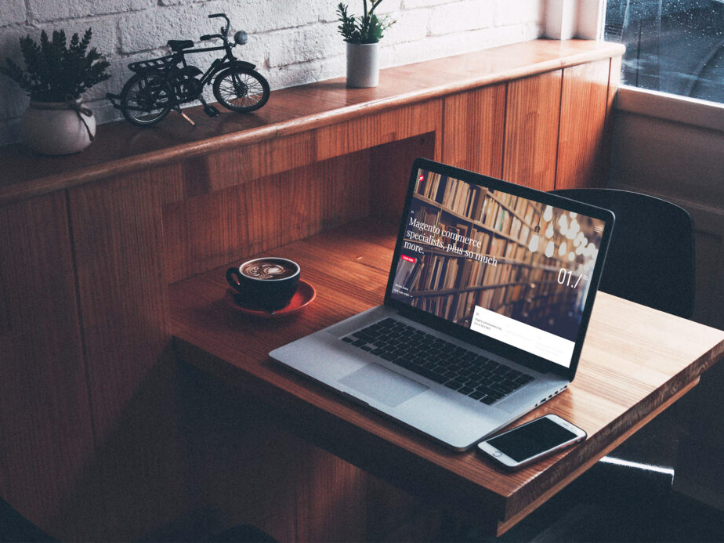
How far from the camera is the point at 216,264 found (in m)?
1.65

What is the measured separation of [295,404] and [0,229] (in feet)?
1.56

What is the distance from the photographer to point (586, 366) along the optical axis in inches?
51.1

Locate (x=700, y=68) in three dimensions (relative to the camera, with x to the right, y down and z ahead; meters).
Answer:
(0.85, -0.51, 2.09)

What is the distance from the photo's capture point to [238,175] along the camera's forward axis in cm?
136

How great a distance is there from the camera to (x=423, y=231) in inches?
55.8

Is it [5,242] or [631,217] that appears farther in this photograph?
[631,217]

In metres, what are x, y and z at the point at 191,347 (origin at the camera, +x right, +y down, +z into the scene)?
(-0.28, 0.13, 1.37)

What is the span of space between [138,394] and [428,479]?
0.54 meters

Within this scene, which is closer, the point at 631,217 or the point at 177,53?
the point at 177,53

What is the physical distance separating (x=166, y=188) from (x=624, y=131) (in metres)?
1.39

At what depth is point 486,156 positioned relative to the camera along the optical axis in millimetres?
1856

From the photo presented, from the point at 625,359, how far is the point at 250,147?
0.70 metres

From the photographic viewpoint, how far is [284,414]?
4.34 feet

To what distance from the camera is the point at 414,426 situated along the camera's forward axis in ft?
3.68

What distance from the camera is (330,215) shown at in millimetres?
1850

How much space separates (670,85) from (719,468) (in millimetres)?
1014

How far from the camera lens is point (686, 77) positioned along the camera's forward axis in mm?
2107

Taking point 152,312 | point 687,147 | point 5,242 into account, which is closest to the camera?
point 5,242

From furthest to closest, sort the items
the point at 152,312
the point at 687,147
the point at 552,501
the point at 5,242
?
the point at 687,147 → the point at 552,501 → the point at 152,312 → the point at 5,242

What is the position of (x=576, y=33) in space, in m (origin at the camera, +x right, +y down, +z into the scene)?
(0.58, -0.64, 2.22)

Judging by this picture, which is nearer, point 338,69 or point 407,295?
point 407,295

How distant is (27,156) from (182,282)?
0.44 metres
